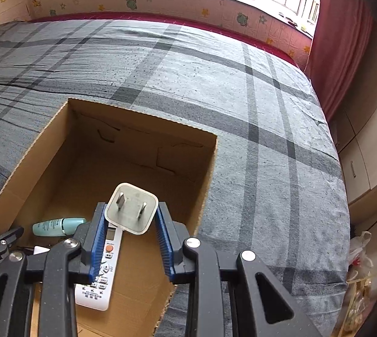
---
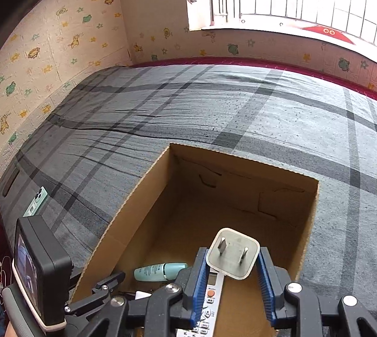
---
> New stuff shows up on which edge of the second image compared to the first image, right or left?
left
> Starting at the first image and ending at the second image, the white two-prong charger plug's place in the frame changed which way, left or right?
right
